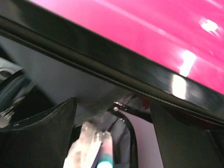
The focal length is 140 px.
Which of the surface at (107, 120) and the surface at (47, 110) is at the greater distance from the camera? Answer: the surface at (107, 120)
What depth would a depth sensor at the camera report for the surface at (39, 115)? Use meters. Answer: approx. 0.092 m
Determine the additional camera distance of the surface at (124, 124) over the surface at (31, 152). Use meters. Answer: approx. 0.393 m
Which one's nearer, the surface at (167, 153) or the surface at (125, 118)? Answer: the surface at (167, 153)
